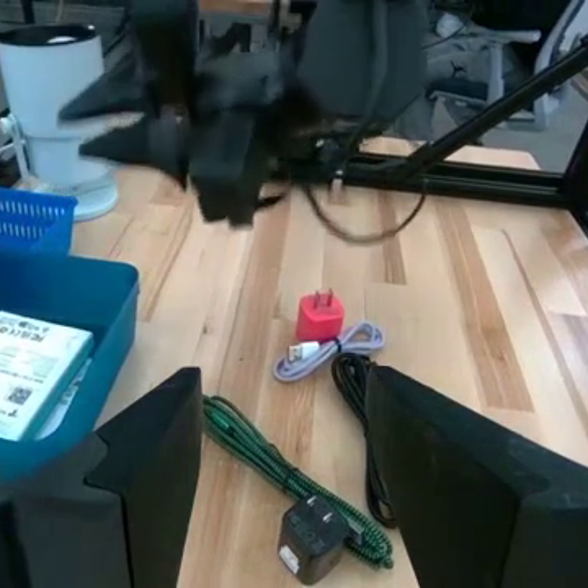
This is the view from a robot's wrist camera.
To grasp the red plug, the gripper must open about 4 cm.
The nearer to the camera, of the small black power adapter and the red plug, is the small black power adapter.
